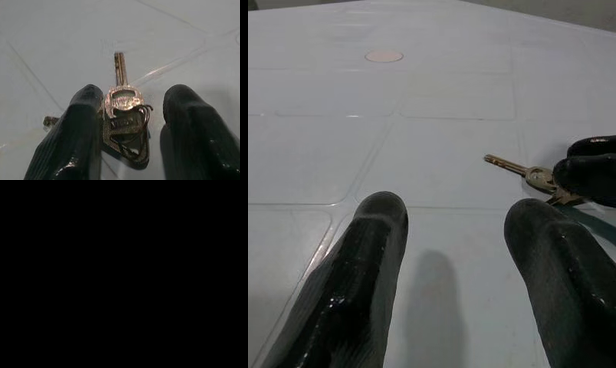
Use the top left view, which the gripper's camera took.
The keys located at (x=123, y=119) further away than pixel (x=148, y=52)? no
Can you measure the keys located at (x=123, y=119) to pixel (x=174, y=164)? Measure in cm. Around 2.9cm, point to point.
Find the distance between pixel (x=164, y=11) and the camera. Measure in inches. 6.7in from the camera.
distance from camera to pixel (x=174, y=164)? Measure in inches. It's about 3.7in away.
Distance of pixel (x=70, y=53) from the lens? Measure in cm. Depth: 15.4cm.
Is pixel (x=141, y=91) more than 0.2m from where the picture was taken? no
